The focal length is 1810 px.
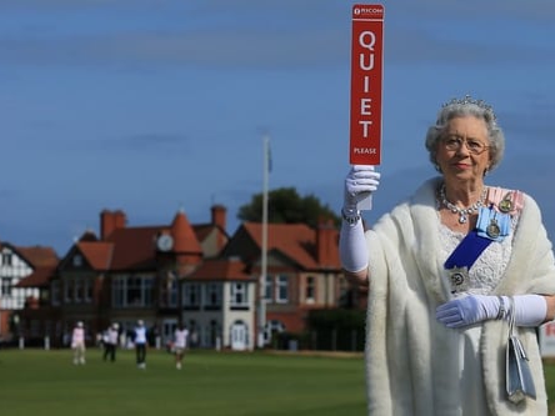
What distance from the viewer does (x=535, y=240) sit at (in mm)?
7825

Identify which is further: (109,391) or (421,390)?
(109,391)

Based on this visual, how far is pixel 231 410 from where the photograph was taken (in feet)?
97.9

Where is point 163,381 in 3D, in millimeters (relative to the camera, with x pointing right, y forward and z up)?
(-2838, 44946, -4312)

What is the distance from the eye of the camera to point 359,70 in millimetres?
7327

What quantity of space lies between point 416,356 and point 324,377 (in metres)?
40.9

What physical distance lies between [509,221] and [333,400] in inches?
1028

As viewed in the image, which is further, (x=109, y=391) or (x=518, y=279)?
(x=109, y=391)

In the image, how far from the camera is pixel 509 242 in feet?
25.5

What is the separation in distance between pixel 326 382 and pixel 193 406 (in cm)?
1355

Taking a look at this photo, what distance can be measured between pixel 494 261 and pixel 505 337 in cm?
33

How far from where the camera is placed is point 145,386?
4104 cm

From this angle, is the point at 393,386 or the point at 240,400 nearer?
the point at 393,386

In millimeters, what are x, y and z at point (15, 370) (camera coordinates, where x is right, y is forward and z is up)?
(-7868, 54525, -4884)

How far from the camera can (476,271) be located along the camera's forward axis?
774 centimetres

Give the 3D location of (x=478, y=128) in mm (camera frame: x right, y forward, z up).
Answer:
(865, 7784, 345)

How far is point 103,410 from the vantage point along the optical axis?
29.7m

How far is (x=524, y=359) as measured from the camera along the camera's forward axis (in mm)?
7706

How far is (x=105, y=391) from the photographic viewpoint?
124 feet

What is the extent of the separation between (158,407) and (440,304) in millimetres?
23144

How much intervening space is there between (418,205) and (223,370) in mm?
49178
